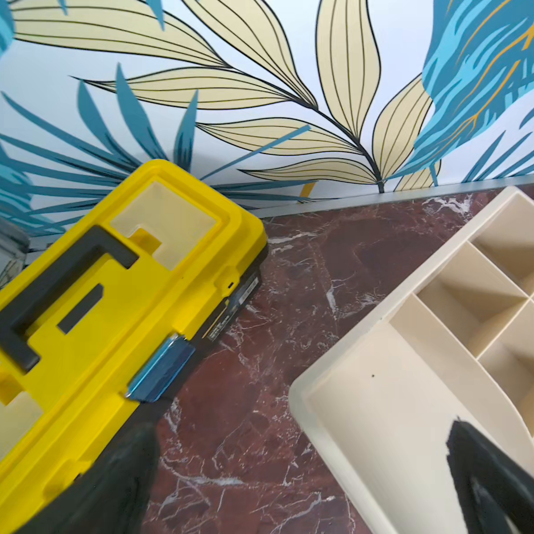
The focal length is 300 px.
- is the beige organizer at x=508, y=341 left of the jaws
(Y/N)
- N.
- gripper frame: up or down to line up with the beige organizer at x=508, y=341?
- Move down.
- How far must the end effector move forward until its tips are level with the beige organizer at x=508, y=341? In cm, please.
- 10.3 centimetres ahead.
